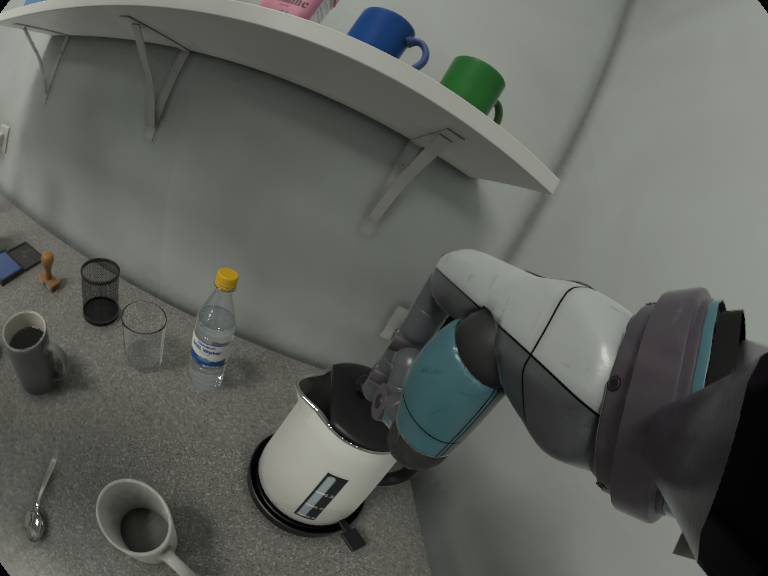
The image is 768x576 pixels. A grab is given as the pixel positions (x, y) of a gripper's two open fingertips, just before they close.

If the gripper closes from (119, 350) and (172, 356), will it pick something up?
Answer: No

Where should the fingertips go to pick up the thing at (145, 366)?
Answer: [[119, 342], [168, 344]]

